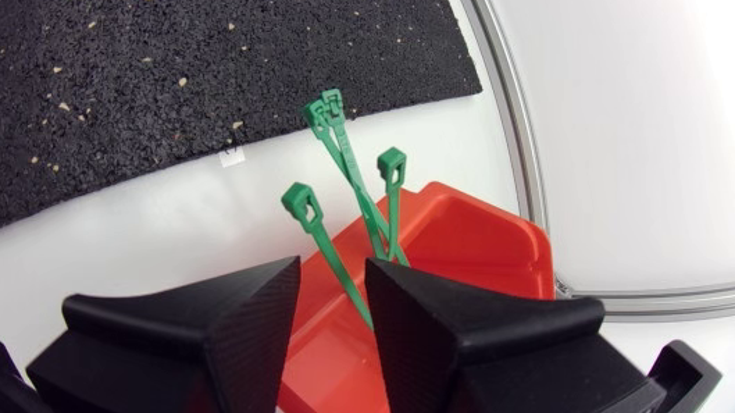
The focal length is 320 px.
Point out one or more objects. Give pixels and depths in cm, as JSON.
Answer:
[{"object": "red box", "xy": [475, 259], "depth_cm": 18.4}]

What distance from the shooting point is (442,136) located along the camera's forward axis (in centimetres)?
30.7

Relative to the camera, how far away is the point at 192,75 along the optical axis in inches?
5.29

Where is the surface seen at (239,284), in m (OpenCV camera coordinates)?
(-0.028, 0.018, 0.065)

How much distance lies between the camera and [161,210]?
136 mm

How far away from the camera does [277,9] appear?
16.9cm

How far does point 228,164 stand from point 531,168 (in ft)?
1.382

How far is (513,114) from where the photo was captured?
42.2 centimetres

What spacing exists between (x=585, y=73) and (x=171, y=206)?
1.664 ft

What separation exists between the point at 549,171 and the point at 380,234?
0.428 metres

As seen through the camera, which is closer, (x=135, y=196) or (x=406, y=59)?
(x=135, y=196)

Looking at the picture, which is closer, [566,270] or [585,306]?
[585,306]

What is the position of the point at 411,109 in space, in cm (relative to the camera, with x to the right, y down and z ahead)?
(4.1, -8.7, 27.4)

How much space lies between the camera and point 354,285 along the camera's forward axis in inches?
5.06

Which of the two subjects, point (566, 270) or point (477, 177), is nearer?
point (477, 177)

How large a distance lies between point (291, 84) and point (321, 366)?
18.7cm

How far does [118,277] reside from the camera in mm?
118

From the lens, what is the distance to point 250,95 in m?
0.158
